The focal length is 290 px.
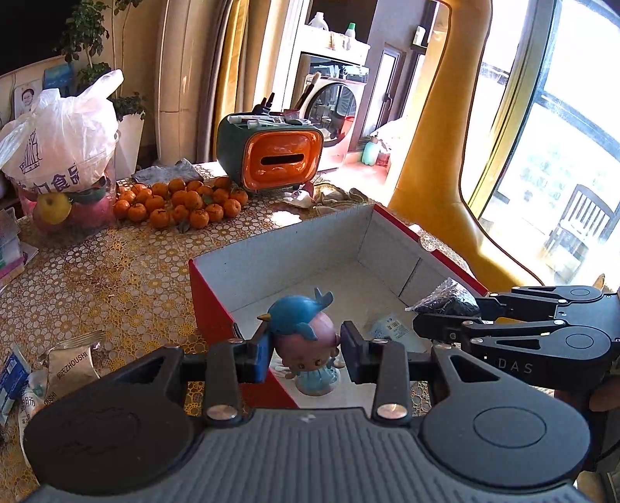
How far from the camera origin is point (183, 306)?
345mm

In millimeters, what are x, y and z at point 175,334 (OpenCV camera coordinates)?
(-157, 89, 313)

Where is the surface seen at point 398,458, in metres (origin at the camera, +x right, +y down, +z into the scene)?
(0.018, 0.039, 0.045)

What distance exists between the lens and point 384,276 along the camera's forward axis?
17.32 inches

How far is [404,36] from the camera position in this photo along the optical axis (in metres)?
1.797

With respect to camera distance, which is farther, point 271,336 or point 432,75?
point 432,75

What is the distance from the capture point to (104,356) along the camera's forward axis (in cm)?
26.2

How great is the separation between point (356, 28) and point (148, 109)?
4.893 feet

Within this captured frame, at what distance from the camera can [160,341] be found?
0.984ft

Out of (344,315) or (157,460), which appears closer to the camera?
(157,460)

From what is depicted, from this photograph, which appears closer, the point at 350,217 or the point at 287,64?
the point at 350,217

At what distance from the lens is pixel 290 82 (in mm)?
1392

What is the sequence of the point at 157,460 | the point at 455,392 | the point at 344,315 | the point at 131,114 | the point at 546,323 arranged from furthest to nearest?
the point at 131,114 → the point at 344,315 → the point at 546,323 → the point at 455,392 → the point at 157,460

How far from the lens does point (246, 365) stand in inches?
3.64

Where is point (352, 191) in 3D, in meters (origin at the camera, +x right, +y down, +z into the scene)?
(0.089, -0.136, 0.569)

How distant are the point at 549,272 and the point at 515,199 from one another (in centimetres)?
63.1

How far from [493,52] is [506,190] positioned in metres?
1.651

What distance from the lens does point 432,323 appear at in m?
0.184

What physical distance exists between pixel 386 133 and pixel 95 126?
7.916 feet

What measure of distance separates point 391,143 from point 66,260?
249.5 centimetres

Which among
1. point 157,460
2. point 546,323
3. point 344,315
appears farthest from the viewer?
point 344,315

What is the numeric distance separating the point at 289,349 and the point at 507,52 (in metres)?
1.056

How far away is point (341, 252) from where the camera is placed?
1.430 feet
